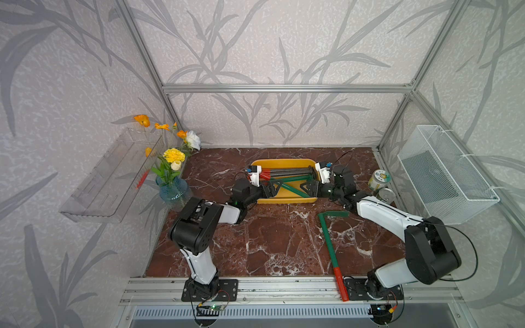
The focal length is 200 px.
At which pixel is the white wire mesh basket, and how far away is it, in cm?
(458, 198), 60.8 cm
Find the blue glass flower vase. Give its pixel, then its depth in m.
(172, 191), 0.891 m
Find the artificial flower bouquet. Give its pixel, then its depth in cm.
(174, 154), 77.2 cm
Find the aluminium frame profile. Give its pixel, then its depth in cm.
(168, 89), 95.0 cm
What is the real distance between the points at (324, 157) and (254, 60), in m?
0.639
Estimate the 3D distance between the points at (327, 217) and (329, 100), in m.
0.590
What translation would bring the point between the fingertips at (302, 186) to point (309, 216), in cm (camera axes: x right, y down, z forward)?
4.4, 15.2, 8.1
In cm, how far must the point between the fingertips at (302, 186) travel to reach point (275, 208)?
20.1
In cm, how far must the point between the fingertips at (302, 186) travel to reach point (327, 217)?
21.1
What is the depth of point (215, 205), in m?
0.537
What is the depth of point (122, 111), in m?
0.748
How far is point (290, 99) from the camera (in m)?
1.041
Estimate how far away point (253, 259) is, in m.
0.828
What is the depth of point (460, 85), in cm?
74.4
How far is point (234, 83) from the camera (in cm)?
96.3
